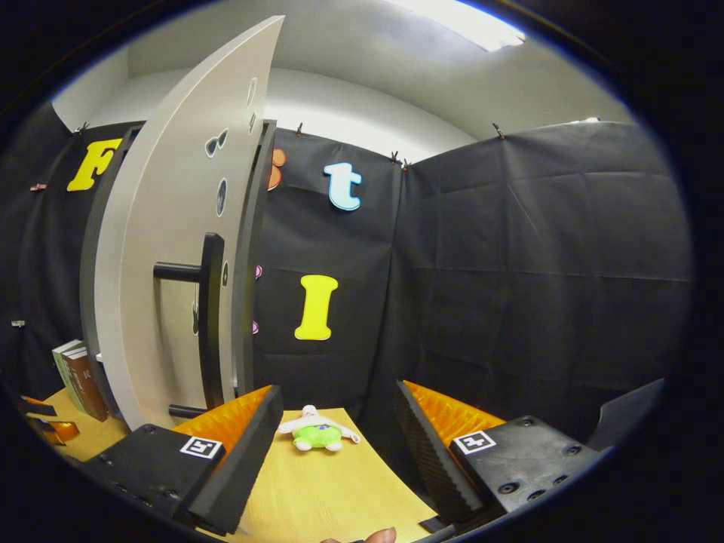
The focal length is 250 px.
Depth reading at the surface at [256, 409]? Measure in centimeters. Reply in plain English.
Seen from the camera, the surface at [256, 409] lies at a depth of 9.7 centimetres.
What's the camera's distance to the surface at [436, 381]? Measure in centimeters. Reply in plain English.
The range from the camera to the surface at [436, 381] is 93.6 centimetres.
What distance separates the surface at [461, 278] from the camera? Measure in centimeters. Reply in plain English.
From the viewpoint of this photo, the surface at [461, 278] is 93.5 centimetres away.
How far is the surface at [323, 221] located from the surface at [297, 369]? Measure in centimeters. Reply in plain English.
From the surface at [323, 221] to the surface at [297, 369] it is 80.3 centimetres.
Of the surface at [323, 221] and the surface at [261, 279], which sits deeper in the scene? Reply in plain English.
Of the surface at [323, 221] and the surface at [261, 279], the one sitting further away is the surface at [323, 221].
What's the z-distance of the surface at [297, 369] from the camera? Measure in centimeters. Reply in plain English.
The surface at [297, 369] lies at roughly 103.9 centimetres from the camera.
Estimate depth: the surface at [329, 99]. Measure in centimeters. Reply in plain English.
By my estimate, the surface at [329, 99] is 110.0 centimetres from the camera.
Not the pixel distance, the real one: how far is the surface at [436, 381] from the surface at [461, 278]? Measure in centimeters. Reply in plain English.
Measured point to point, the surface at [436, 381] and the surface at [461, 278] are 51.8 centimetres apart.
